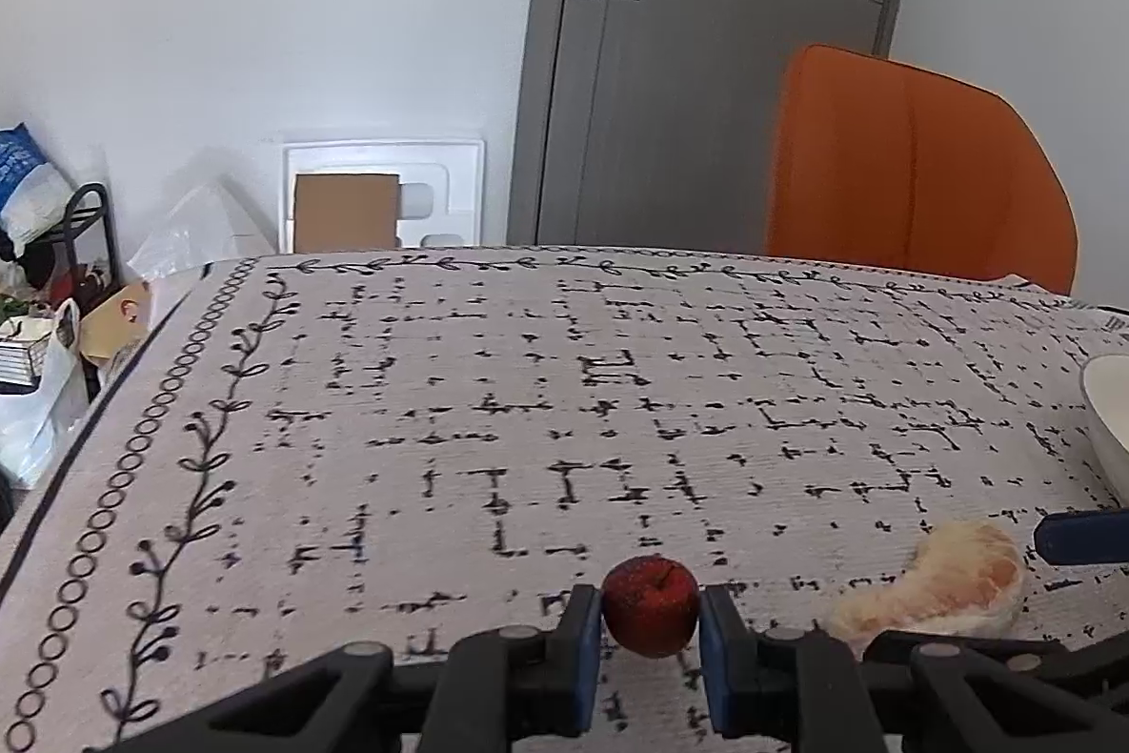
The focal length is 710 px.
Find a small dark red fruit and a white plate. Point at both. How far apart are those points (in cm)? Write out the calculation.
Small dark red fruit: at (650, 604), depth ≈ 13.9 cm
White plate: at (1115, 395), depth ≈ 32.6 cm
Gap across the image ≈ 25.6 cm
Depth gap = 32.6 - 13.9 = 18.7 cm
Distance = sqrt(gap across the image^2 + depth gap^2) = sqrt(25.6^2 + 18.7^2) = 31.7 cm
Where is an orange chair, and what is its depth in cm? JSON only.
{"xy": [919, 171], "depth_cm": 76.6}
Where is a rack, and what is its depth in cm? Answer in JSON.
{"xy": [97, 211], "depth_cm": 118.2}
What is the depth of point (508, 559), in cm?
20.6
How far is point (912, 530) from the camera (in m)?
0.247
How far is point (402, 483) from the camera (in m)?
0.227
